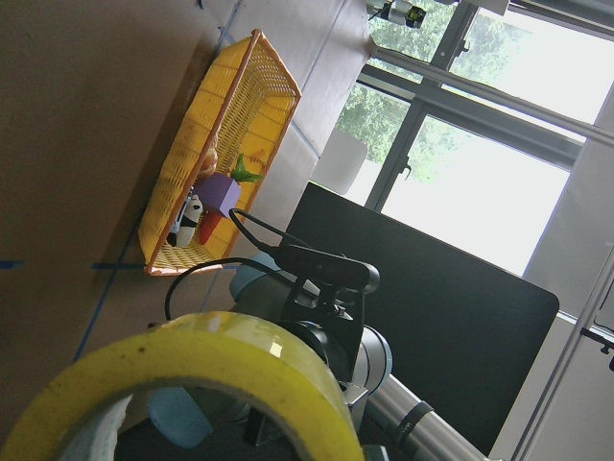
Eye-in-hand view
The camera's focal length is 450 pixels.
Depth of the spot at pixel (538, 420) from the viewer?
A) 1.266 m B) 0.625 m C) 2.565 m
A
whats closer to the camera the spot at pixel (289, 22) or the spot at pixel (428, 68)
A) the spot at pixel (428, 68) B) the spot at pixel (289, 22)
B
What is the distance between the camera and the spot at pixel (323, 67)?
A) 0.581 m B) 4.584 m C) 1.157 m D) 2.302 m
C
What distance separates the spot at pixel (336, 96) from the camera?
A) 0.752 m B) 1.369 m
B
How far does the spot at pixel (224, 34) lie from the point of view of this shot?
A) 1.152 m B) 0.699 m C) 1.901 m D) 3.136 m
B
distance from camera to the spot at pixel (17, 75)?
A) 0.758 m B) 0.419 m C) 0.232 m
B
